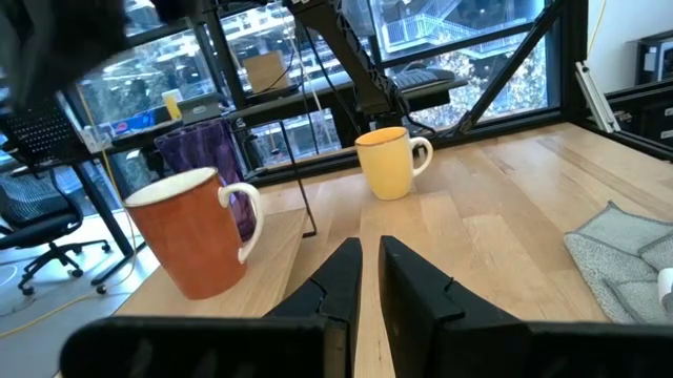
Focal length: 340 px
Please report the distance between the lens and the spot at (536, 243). Approximately 36 cm
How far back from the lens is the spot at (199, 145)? Approximately 41 cm
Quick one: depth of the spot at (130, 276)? Approximately 216 cm
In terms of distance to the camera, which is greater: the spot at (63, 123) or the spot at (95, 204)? The spot at (95, 204)
